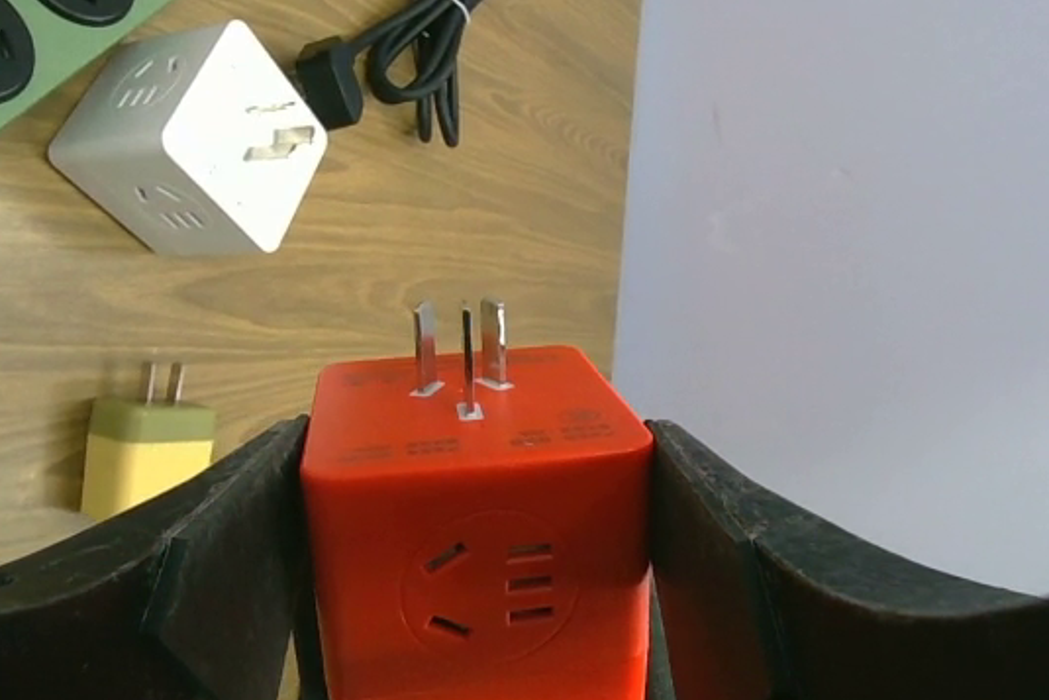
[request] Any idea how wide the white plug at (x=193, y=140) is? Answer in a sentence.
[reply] Width-wise, the white plug at (x=193, y=140) comes in at 8.2 centimetres.
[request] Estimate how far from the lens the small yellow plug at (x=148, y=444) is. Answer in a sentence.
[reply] Seen from the camera, the small yellow plug at (x=148, y=444) lies at a depth of 27.8 centimetres.
